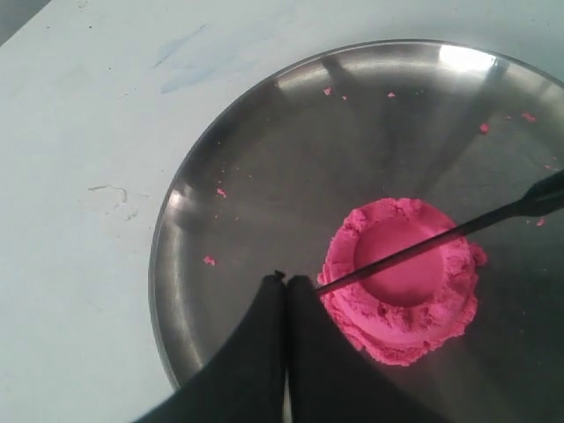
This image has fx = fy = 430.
[request] Locate the plate with one point.
[reply] (210, 260)
[request] What's the range from the camera to the dough?
[reply] roughly 0.194 m
